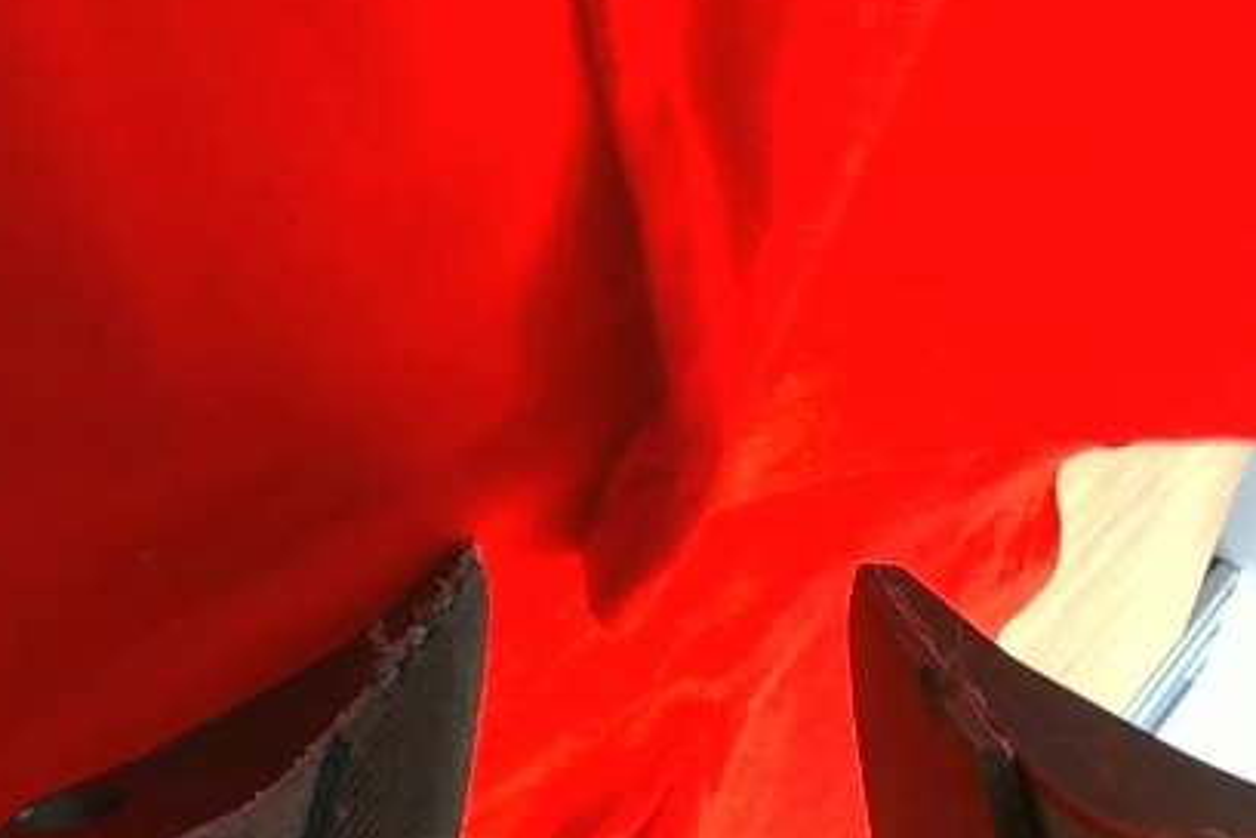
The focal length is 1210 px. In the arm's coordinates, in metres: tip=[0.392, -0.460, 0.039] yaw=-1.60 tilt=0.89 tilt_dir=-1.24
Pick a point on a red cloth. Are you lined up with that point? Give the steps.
Red cloth: at (324, 130)
Where the gripper would land if lowered straight down: (646, 560)
Gap right in the picture ≈ -0.029 m
Gap up in the picture ≈ 0.061 m
Picture right, in the arm's axes = (cos(yaw), sin(yaw)) = (cos(-1.60), sin(-1.60)) = (-0.029, -1.000)
Picture up, in the arm's axes = (-sin(yaw), cos(yaw)) = (1.000, -0.029)
Move = gap right * picture right + gap up * picture up = -0.029 * (-0.029, -1.000) + 0.061 * (1.000, -0.029) = (0.062, 0.027) m
Goal = tip + move = (0.392, -0.460) + (0.062, 0.027) = (0.454, -0.433) m
Length of the move = sqrt(0.062^2 + 0.027^2) = 0.068 m
Lined up (within 0.02 m)? 0.068 >= 0.02, so no
